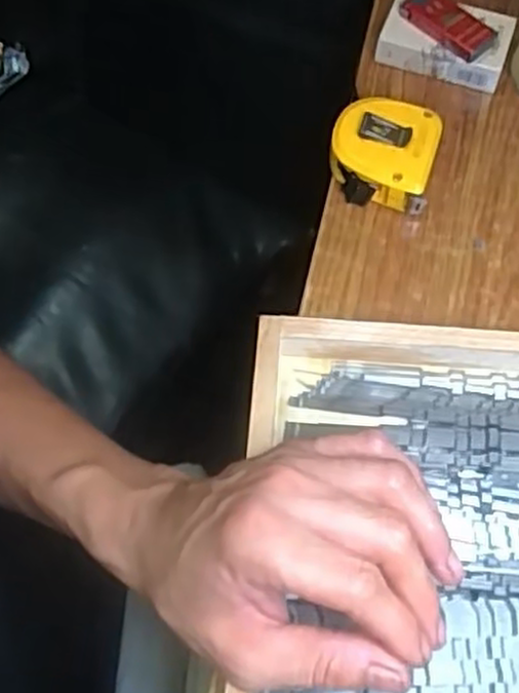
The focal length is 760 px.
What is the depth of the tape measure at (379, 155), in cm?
49.3
